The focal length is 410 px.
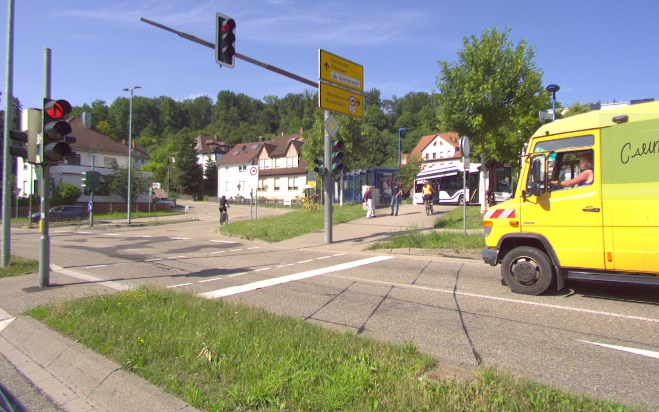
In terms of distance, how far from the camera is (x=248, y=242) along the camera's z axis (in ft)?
52.5

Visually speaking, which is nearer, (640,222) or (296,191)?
(640,222)

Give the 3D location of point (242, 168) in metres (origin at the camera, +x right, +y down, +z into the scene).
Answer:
(-14.48, -5.98, 67.21)

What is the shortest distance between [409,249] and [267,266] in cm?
388

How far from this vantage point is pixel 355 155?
26.2m

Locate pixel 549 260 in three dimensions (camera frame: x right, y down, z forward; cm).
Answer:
(322, 78, 600)

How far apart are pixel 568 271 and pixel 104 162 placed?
55.4m

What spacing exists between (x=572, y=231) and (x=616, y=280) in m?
0.81

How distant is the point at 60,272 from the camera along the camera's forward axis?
9.41 meters

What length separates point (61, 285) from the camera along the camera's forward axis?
7.99m

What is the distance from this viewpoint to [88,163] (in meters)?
49.5

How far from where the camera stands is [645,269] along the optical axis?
17.6 ft

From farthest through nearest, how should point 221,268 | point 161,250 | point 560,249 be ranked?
point 161,250 > point 221,268 > point 560,249

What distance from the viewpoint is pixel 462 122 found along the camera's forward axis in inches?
652

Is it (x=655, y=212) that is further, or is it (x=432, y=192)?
(x=432, y=192)

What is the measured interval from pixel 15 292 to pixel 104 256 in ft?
18.6

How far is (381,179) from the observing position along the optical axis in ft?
94.3

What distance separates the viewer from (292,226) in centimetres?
2071

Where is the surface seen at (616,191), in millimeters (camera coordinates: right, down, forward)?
(3893, -192, 5533)

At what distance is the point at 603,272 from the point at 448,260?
4587mm

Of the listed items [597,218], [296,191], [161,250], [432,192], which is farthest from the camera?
[296,191]

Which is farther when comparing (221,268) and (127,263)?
(127,263)

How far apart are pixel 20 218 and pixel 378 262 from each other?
41.0m
